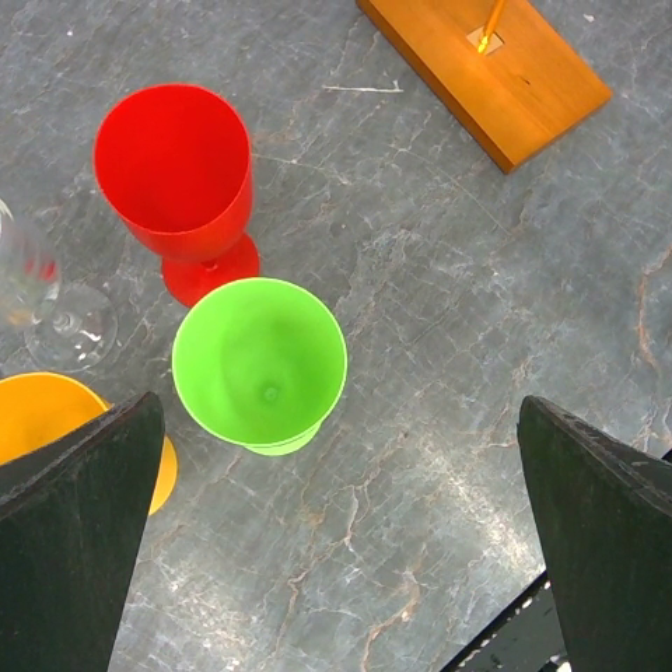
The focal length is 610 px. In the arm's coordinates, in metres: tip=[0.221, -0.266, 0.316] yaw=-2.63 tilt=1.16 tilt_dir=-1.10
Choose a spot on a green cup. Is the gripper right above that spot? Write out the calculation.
Green cup: pixel (261, 342)
Going straight down, the gripper lands at: (315, 478)
Error right in the picture ≈ -0.034 m
Error up in the picture ≈ 0.074 m
Picture right, in the arm's axes = (cos(yaw), sin(yaw)) = (cos(-2.63), sin(-2.63)) = (-0.872, -0.490)
Picture up, in the arm's axes = (-sin(yaw), cos(yaw)) = (0.490, -0.872)
Move = error right × picture right + error up × picture up = -0.034 × (-0.872, -0.490) + 0.074 × (0.490, -0.872) = (0.066, -0.048) m
Target = tip + move = (0.221, -0.266) + (0.066, -0.048) = (0.287, -0.314) m
Length of the move = √(0.066² + (-0.048)²) = 0.082 m
Lined up (within 0.02 m)? 0.082 ≥ 0.02, so no
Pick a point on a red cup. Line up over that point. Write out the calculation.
Red cup: pixel (170, 140)
Going straight down, the gripper lands at: (315, 478)
Error right in the picture ≈ -0.088 m
Error up in the picture ≈ 0.184 m
Picture right, in the arm's axes = (cos(yaw), sin(yaw)) = (cos(-2.63), sin(-2.63)) = (-0.872, -0.490)
Picture up, in the arm's axes = (-sin(yaw), cos(yaw)) = (0.490, -0.872)
Move = error right × picture right + error up × picture up = -0.088 × (-0.872, -0.490) + 0.184 × (0.490, -0.872) = (0.167, -0.117) m
Target = tip + move = (0.221, -0.266) + (0.167, -0.117) = (0.388, -0.383) m
Length of the move = √(0.167² + (-0.117)²) = 0.204 m
Lined up before the move (within 0.02 m)? 0.204 ≥ 0.02, so no
